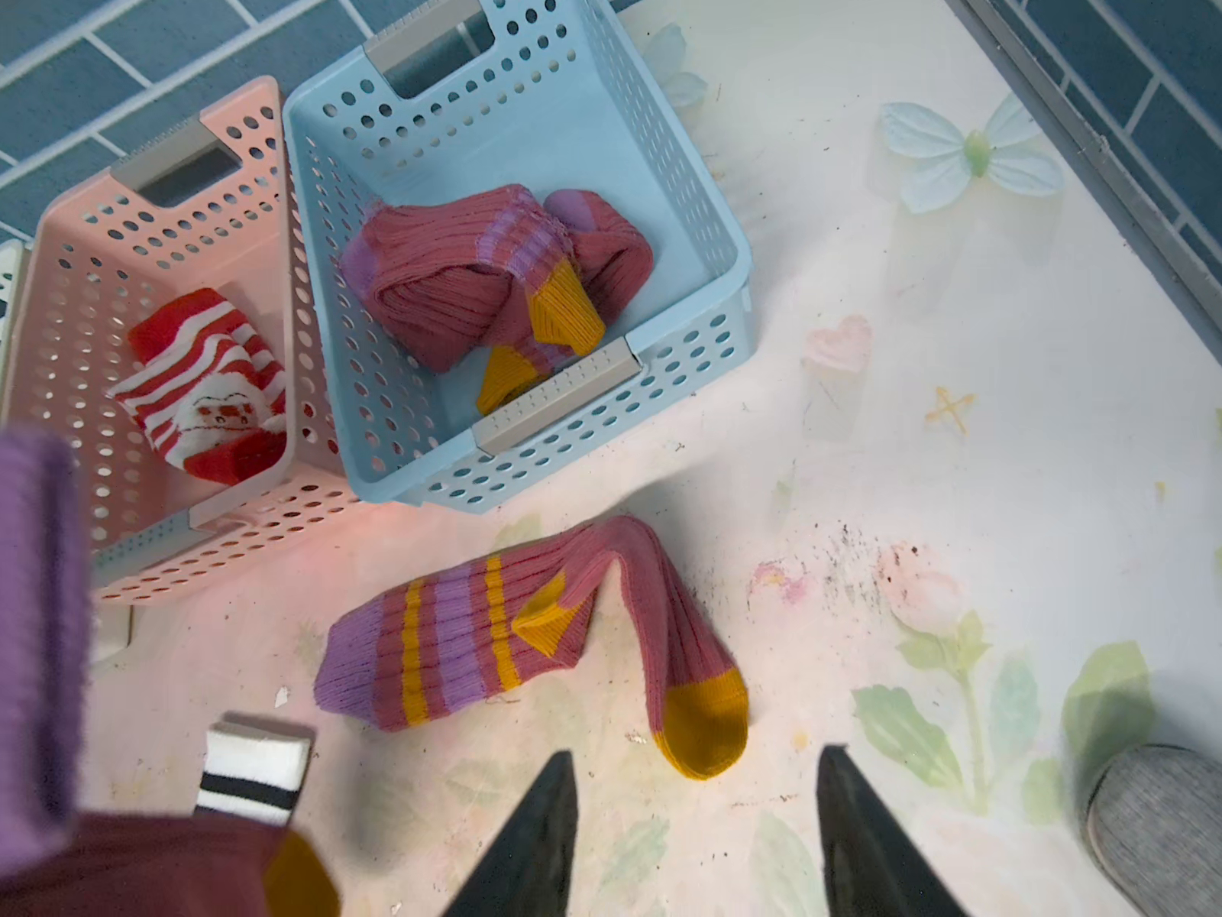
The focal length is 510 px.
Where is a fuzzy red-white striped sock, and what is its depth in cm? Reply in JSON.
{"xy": [205, 393], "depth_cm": 31.9}
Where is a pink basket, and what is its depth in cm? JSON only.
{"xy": [124, 253], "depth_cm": 41.1}
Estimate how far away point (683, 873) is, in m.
0.244
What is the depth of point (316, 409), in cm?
28.4
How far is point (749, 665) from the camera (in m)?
0.263
